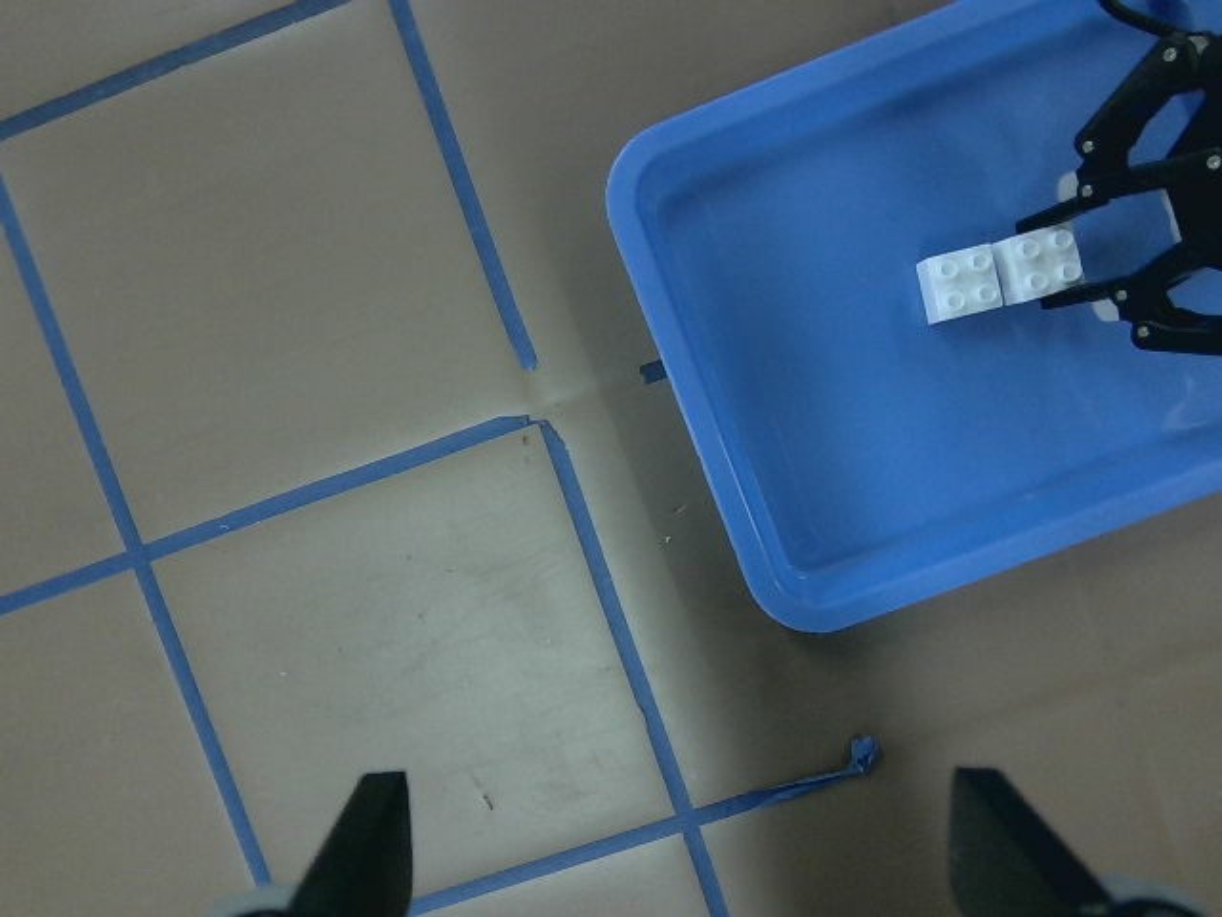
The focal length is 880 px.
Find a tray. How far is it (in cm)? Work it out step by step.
Location: (892, 459)
Opposite edges: (849, 48), (1038, 555)
Size in the image = √((1038 − 849)² + (555 − 48)²) = 541 px
Actual size ≈ 26.5 cm
Depth = focal length × actual size / size in the image = 880 × 26.5 / 541 = 43.1 cm
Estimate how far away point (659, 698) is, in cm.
48.6
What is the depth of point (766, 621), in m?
0.480
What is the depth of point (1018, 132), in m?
0.452
